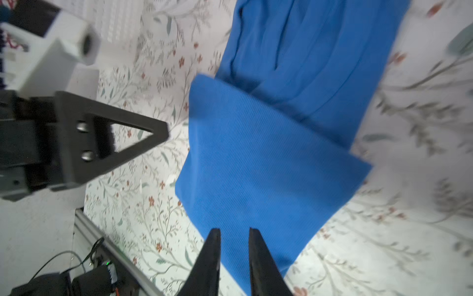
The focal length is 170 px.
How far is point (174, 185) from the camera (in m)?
0.286
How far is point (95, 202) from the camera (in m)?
0.466
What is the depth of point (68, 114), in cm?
11.8
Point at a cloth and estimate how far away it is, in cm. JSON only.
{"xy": [284, 100], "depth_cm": 18.2}
